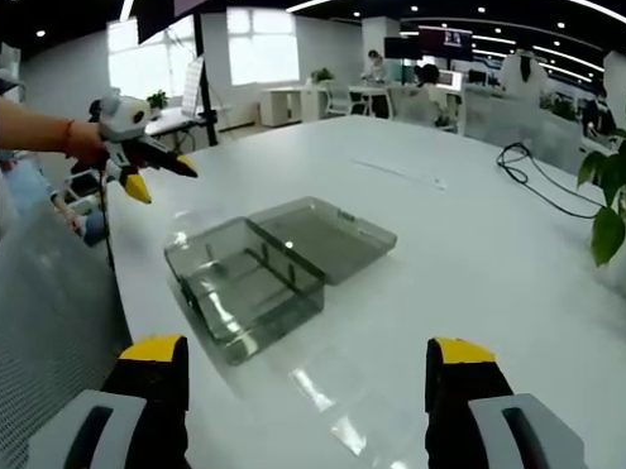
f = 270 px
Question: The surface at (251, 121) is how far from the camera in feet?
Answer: 16.2

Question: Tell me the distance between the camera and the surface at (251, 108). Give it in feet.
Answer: 15.7

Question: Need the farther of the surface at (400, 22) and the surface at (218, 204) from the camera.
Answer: surface at (400, 22)

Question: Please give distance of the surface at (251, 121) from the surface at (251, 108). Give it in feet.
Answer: 0.9

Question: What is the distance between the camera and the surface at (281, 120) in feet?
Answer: 15.3

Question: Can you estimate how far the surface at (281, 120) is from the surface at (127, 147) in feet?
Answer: 15.7

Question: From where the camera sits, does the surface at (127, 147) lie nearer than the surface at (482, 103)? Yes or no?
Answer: Yes

